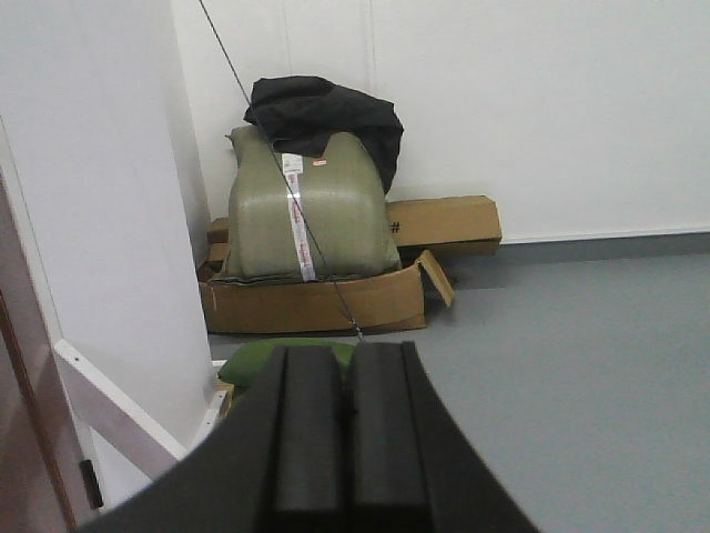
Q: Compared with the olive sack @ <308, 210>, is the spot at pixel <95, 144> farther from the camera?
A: nope
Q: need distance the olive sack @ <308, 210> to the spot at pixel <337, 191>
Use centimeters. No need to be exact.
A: Around 12 centimeters.
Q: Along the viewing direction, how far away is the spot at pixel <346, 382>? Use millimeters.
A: Looks like 103 millimeters.
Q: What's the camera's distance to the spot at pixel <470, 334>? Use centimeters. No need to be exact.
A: I'd say 194 centimeters.
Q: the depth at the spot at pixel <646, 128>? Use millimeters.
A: The depth is 2239 millimeters.
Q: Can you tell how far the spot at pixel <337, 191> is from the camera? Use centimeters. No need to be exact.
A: Approximately 190 centimeters.
